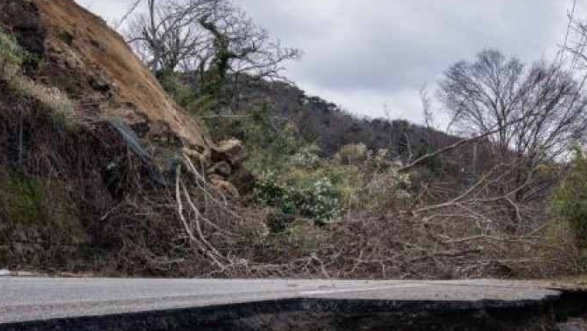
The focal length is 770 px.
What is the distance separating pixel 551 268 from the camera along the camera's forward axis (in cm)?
947

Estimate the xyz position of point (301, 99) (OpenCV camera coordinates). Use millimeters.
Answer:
(391, -3334, 38724)

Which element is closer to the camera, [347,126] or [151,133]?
[151,133]

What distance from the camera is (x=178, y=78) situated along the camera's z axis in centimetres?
2539

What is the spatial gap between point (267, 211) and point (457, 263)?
340cm

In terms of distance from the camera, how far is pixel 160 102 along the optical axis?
59.0ft

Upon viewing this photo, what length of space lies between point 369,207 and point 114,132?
436cm

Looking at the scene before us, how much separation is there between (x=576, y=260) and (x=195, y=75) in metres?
18.8

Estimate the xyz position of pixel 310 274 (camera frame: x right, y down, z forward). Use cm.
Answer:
(23, 151, 1086)

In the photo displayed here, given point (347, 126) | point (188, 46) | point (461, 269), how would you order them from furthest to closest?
point (347, 126) > point (188, 46) > point (461, 269)

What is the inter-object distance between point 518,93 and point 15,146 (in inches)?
914

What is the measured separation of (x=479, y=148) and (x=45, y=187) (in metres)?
9.06

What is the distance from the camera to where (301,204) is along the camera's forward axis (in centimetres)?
1360

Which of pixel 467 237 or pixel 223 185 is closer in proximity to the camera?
pixel 467 237

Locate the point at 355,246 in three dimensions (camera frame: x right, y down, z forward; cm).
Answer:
(90, 118, 1138)

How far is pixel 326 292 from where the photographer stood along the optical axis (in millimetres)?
4587

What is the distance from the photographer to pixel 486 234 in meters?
11.4

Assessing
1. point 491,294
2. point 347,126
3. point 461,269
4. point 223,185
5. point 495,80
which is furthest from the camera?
point 347,126

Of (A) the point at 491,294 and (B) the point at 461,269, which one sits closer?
(A) the point at 491,294

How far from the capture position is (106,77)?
53.7 ft

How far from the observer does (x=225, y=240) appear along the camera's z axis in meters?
11.7

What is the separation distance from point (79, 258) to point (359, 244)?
160 inches

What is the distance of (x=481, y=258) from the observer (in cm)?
1085
